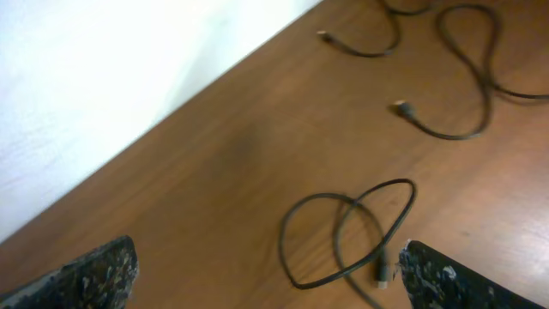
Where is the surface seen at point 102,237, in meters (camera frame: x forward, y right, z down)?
(0.479, -0.300, 0.142)

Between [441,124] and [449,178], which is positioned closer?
[449,178]

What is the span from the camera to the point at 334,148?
0.47 metres

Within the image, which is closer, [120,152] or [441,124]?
[441,124]

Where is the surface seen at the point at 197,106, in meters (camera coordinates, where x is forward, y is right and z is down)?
(0.579, -0.162, -0.102)

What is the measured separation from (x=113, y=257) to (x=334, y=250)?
359 millimetres

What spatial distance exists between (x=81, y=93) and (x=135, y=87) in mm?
86

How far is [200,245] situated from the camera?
43.8 cm

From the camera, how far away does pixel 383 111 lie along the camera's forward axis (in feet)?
1.60

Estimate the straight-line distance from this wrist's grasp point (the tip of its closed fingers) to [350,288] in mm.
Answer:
327

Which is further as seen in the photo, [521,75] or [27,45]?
[521,75]

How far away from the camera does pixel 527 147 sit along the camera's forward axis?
41.3 cm

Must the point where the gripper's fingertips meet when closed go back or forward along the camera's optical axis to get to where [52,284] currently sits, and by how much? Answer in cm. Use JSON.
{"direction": "back", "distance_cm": 3.5}

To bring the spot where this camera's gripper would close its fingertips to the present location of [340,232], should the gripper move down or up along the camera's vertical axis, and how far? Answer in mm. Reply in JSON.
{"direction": "down", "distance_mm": 79}

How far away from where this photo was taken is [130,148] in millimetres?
561

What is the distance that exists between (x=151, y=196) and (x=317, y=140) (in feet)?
1.03

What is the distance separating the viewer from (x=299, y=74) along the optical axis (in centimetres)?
56.7

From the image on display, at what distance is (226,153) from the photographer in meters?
0.51

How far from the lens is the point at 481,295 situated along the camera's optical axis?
64 mm

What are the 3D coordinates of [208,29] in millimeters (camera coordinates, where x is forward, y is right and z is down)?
(522, -125, -236)

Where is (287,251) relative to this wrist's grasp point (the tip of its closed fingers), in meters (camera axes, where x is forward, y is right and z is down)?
(0.313, 0.019, 0.108)

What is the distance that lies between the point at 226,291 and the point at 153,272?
127mm

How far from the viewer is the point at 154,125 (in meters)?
0.58

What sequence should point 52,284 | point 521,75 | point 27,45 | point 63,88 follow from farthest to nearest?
point 521,75, point 63,88, point 27,45, point 52,284

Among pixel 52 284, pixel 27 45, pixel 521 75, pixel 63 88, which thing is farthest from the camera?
pixel 521 75

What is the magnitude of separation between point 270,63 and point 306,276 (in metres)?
0.43

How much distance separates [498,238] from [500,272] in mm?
44
